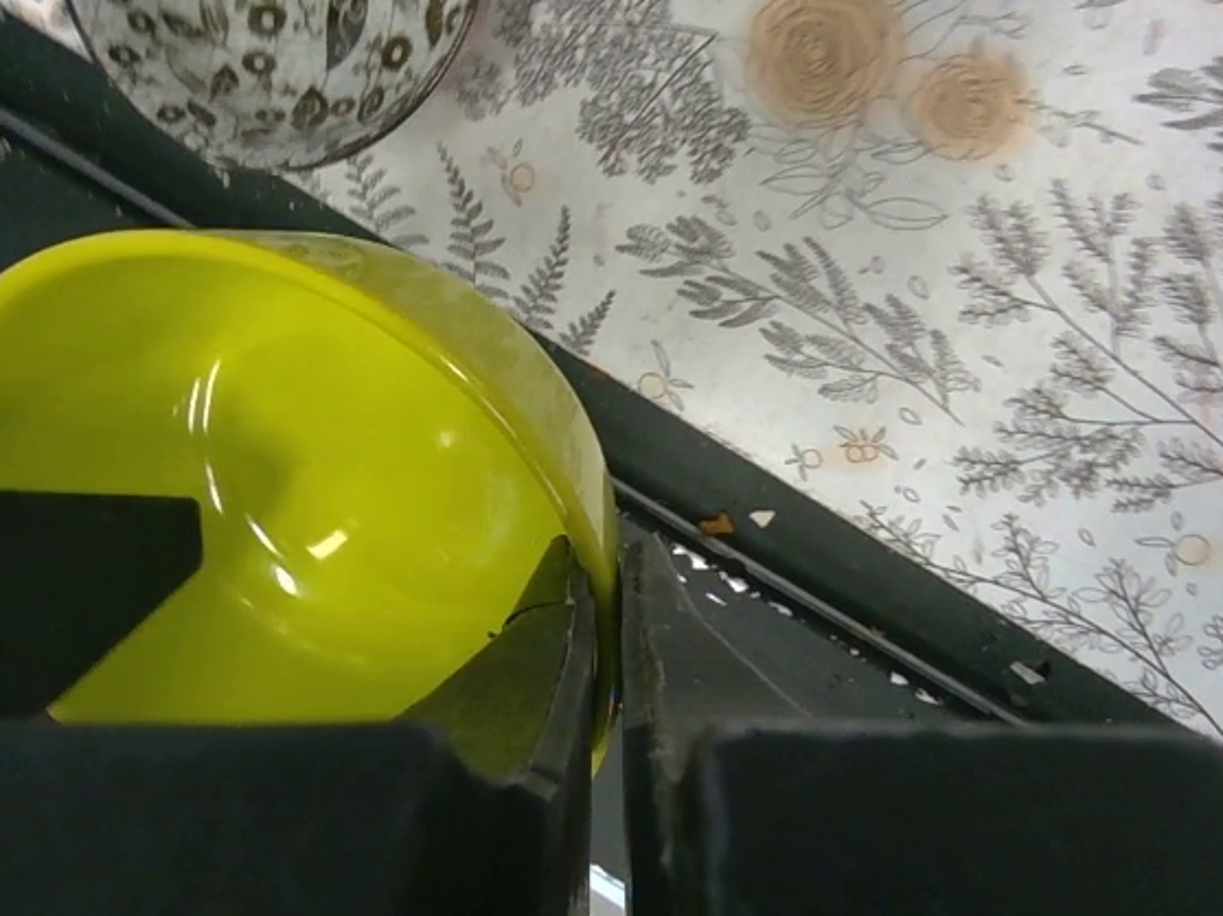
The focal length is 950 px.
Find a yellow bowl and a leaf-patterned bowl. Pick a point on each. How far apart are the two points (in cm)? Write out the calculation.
Yellow bowl: at (281, 375), depth ≈ 17.3 cm
Leaf-patterned bowl: at (268, 14), depth ≈ 27.2 cm
Difference across the image ≈ 11.8 cm
Depth difference = 27.2 - 17.3 = 9.9 cm
Total distance = sqrt(difference across the image^2 + depth difference^2) = sqrt(11.8^2 + 9.9^2) = 15.4 cm
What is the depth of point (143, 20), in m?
0.251
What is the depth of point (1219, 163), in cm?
24.1
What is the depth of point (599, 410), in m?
0.298
